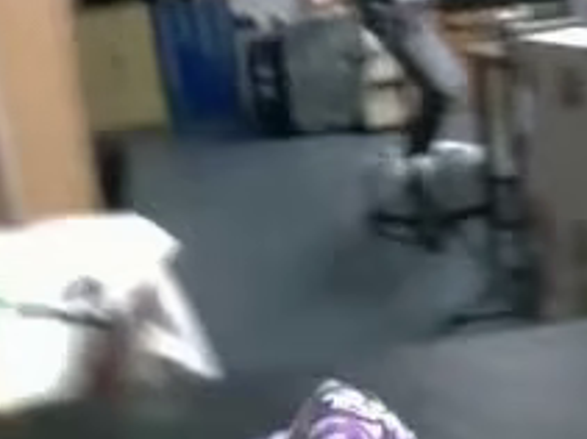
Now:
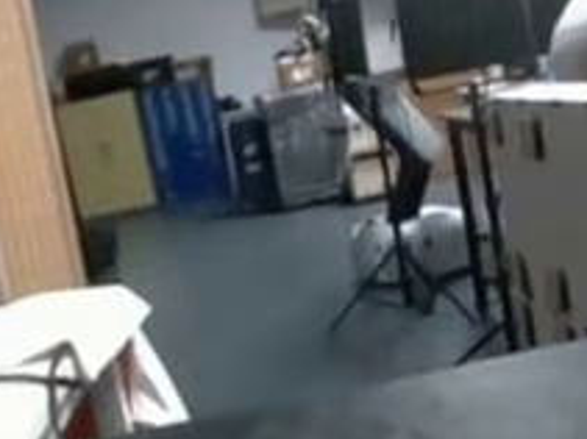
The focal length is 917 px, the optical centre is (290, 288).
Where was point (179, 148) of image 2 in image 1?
[192, 65]
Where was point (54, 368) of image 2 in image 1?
[83, 307]
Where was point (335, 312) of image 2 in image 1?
[342, 245]
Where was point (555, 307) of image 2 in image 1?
[577, 258]
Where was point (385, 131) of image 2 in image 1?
[406, 63]
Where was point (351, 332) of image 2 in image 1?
[358, 266]
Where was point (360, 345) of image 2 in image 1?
[367, 279]
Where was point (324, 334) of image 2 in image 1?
[331, 266]
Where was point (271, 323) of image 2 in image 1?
[278, 251]
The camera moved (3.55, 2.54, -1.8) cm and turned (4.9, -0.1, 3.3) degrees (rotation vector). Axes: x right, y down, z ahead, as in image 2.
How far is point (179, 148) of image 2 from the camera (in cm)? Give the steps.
In image 1: (192, 65)
Lens distortion: small
Without the rotation = (192, 65) rotated by (-4.9, 0.1, -3.3) degrees = (185, 152)
Disparity in x = 185 - 179 = 6 px, too small to triangulate
Estimated depth ≈ 740.8 cm
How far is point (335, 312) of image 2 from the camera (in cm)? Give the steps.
In image 1: (342, 245)
Lens distortion: small
Without the rotation = (342, 245) rotated by (-4.9, 0.1, -3.3) degrees = (343, 320)
Disparity in x = 343 - 335 = 8 px, too small to triangulate
Estimated depth ≈ 377.2 cm
